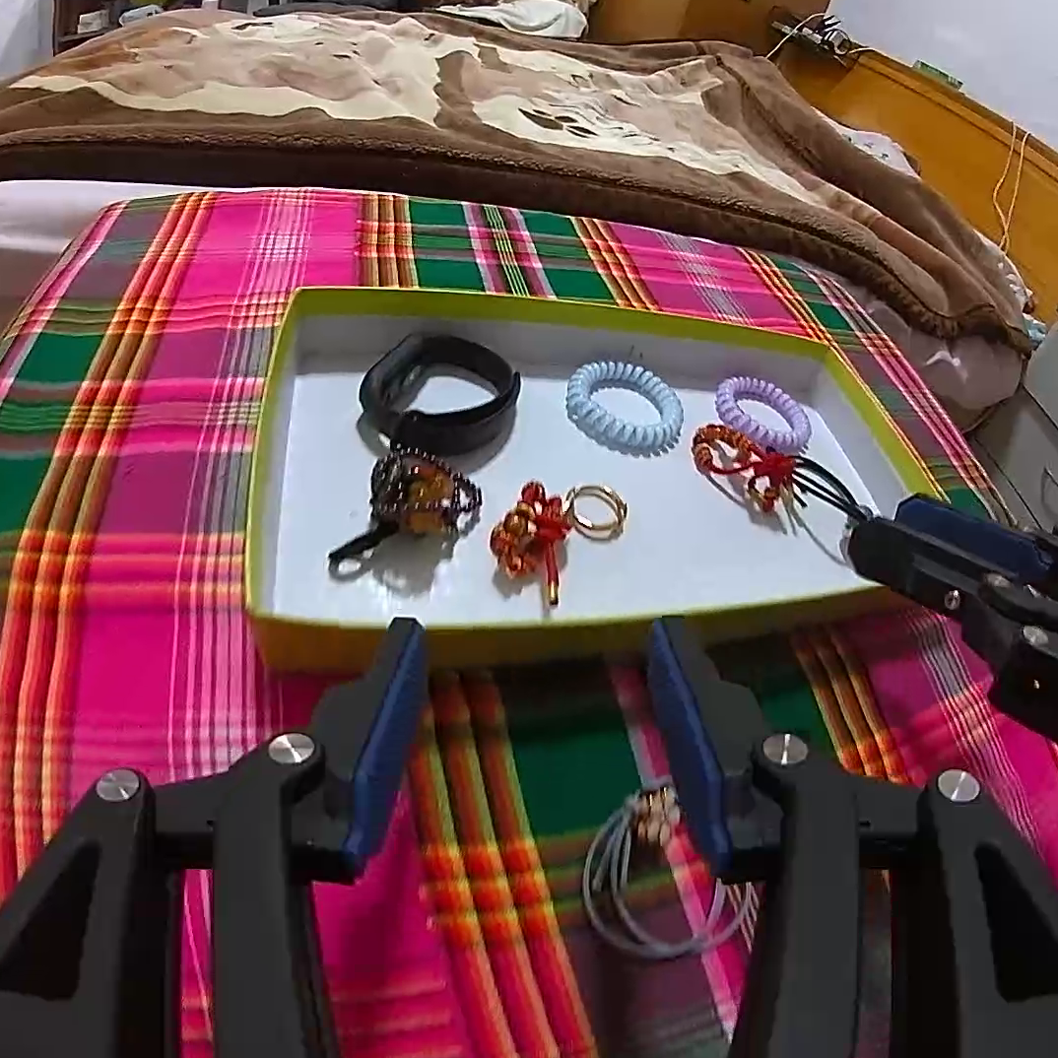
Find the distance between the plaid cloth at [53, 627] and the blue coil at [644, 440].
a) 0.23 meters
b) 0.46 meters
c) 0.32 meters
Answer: a)
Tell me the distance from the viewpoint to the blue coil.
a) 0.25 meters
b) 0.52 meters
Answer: a)
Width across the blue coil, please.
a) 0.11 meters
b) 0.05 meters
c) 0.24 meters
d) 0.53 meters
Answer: b)
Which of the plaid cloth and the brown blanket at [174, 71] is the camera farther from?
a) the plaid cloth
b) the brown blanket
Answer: b)
